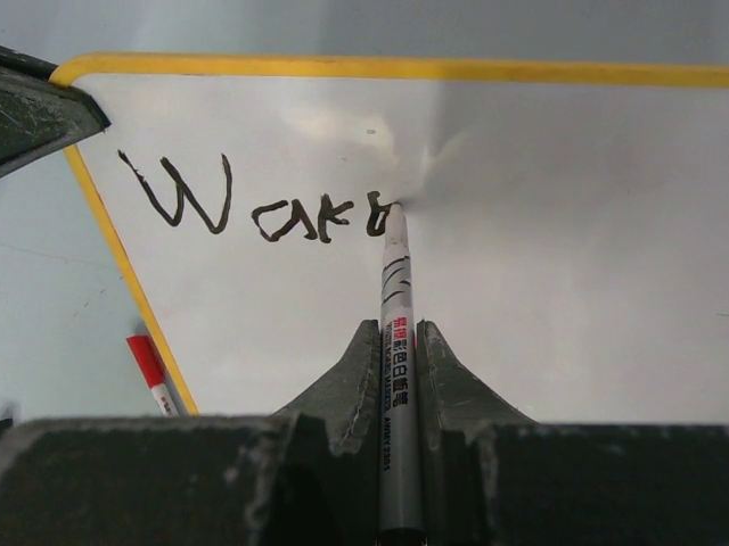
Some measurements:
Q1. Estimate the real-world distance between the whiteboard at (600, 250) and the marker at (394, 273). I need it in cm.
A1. 11.0

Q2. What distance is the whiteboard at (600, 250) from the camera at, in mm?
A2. 202

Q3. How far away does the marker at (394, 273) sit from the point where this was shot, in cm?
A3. 14.3

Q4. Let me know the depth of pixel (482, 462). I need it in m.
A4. 0.032

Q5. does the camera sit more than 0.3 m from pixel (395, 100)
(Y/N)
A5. N

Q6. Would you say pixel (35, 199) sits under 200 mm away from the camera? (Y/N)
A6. N

